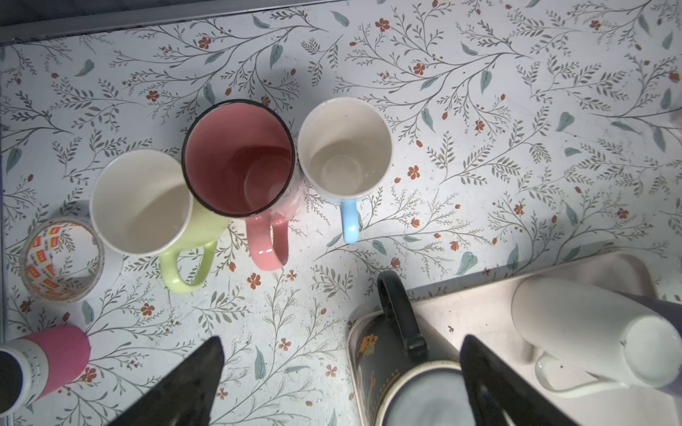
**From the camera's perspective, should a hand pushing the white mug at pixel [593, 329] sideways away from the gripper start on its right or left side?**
Left.

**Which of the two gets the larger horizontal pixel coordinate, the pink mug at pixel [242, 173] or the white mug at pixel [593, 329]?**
The white mug.

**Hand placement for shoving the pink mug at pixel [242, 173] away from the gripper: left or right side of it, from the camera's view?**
Right.

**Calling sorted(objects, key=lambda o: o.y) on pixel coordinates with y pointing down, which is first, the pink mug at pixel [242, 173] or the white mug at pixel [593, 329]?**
The pink mug.

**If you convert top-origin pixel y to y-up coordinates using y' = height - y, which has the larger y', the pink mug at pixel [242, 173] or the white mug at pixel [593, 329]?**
The pink mug.

